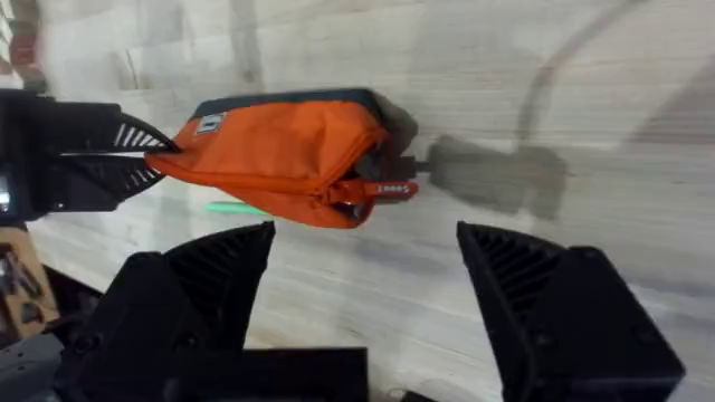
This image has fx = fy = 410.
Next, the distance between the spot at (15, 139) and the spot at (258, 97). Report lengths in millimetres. 183 mm.
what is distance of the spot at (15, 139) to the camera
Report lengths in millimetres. 295 mm.
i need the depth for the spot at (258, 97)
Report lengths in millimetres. 378 mm.
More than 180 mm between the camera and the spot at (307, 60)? Yep.
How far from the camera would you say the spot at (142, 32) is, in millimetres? 455 mm.
